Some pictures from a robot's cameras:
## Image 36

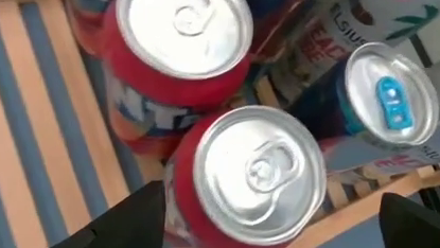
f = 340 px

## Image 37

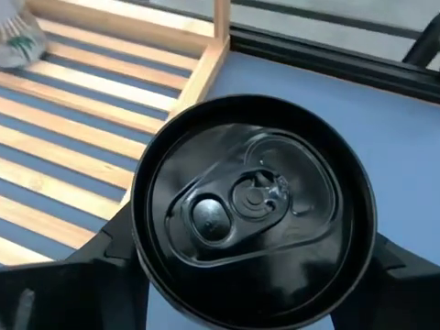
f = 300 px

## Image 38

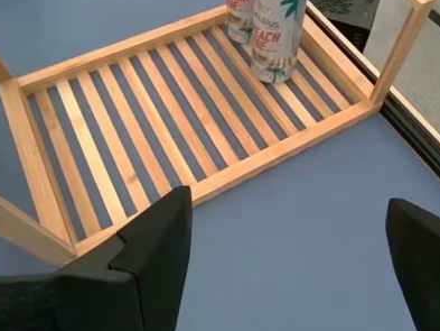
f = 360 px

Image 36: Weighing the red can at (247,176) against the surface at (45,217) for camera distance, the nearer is the red can at (247,176).
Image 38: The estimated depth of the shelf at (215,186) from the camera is thirty-eight centimetres.
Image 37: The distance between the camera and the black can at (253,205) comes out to seven centimetres.
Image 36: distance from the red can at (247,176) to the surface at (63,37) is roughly nineteen centimetres
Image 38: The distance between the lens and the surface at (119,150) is forty-three centimetres.
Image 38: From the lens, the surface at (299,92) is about forty-six centimetres away.
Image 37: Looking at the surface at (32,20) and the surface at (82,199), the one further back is the surface at (32,20).
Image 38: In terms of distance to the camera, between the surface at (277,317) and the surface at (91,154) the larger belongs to the surface at (91,154).
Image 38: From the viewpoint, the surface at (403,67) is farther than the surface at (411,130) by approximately one hundred fourteen centimetres.
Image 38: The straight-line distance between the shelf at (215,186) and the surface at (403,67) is one hundred fifty-two centimetres.
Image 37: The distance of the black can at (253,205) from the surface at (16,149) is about twenty-five centimetres.
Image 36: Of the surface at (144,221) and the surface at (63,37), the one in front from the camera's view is the surface at (144,221).
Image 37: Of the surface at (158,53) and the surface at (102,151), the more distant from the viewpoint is the surface at (158,53).
